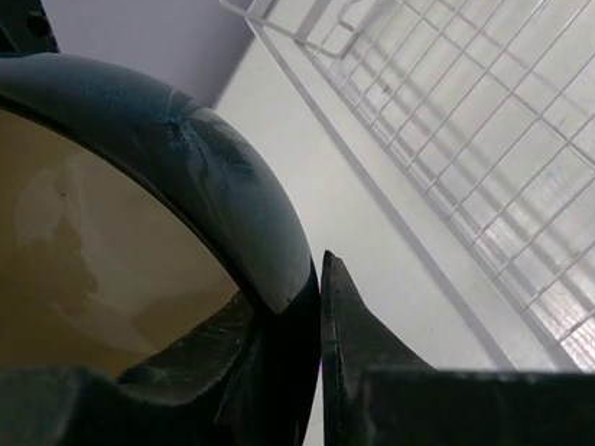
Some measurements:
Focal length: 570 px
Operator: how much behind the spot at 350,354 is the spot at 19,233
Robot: It's 0.088m farther away.
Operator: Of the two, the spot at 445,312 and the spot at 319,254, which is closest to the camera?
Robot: The spot at 445,312 sits closer.
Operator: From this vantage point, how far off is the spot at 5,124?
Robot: Looks like 0.144m.
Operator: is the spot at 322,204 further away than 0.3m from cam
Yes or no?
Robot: Yes
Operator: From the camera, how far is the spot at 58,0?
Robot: 0.605m from the camera.
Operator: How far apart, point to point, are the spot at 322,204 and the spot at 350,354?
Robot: I'd say 0.453m.
